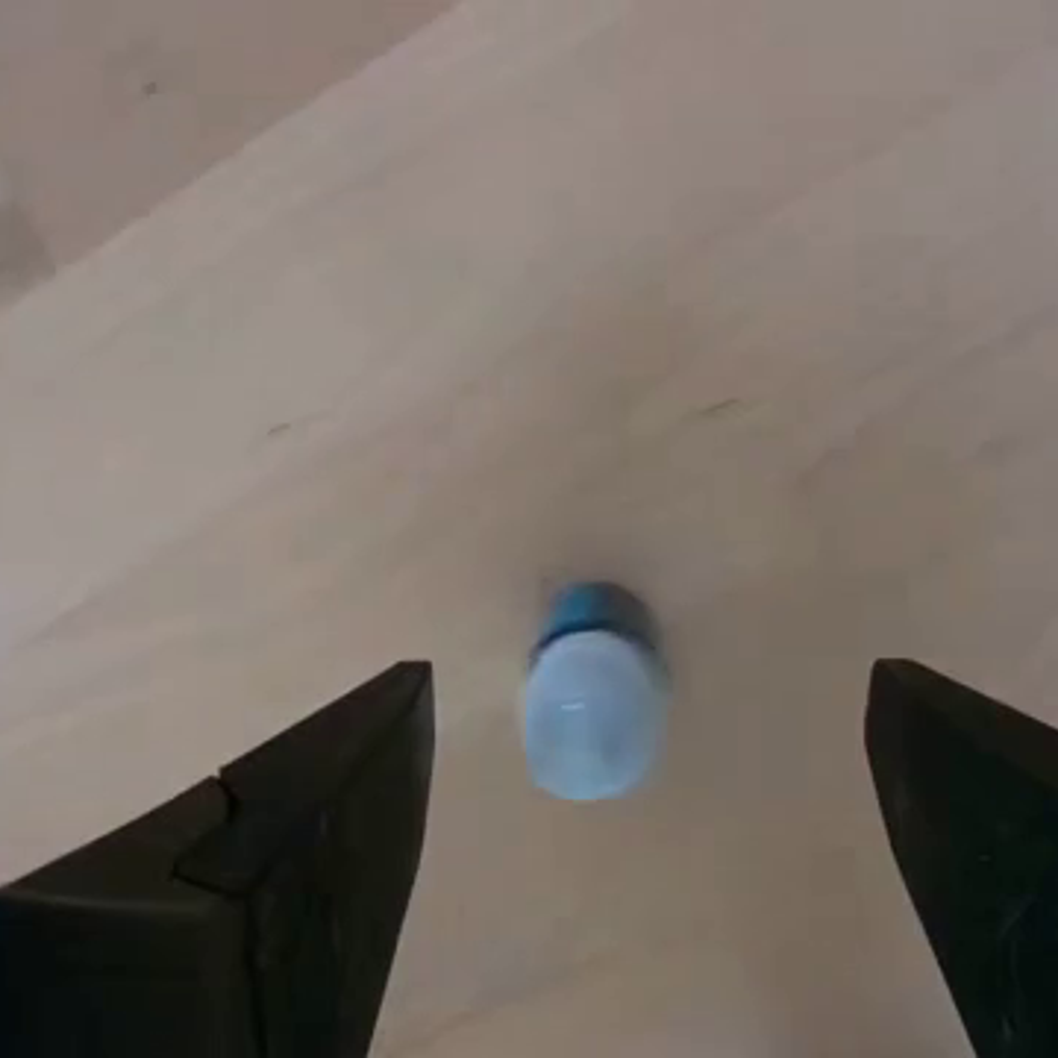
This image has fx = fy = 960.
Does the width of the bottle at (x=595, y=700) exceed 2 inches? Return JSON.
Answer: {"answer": false}
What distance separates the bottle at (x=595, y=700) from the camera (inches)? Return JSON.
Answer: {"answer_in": 4.9}
